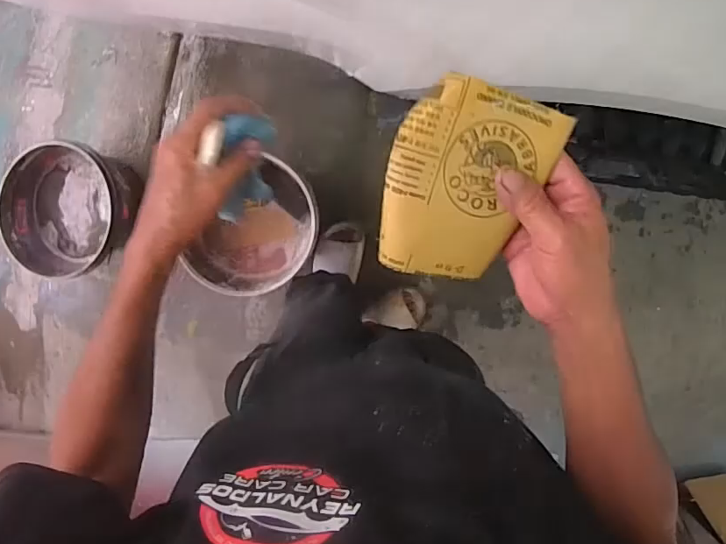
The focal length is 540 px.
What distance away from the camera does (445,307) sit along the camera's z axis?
150.8cm

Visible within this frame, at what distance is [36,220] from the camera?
3.952 ft

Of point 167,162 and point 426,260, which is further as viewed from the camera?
point 167,162

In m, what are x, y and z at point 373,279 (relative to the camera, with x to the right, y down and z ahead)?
(0.029, 0.020, 1.516)

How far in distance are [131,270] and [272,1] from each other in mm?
322

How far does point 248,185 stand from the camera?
1.492ft

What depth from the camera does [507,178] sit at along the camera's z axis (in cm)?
33.5

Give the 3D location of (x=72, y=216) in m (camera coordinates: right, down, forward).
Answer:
(-0.742, -0.133, 1.240)

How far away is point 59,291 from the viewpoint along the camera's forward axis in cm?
142.9

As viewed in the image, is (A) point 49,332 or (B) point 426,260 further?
(A) point 49,332

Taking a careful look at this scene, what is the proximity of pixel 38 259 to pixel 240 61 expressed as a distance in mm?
728

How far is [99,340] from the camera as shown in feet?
1.306

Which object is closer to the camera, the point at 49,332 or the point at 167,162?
the point at 167,162

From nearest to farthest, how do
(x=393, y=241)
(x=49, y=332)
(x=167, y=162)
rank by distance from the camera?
1. (x=393, y=241)
2. (x=167, y=162)
3. (x=49, y=332)

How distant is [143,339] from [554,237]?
1.066 feet

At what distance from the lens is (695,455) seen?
5.460ft

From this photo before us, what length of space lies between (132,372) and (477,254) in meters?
0.287

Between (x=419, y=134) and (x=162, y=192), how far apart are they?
21.5 cm

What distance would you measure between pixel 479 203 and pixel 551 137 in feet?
0.217

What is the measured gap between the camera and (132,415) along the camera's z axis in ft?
1.348

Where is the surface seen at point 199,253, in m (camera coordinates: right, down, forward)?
(-0.394, -0.042, 1.266)

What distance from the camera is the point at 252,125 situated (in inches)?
17.13

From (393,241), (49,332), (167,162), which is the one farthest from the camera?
(49,332)
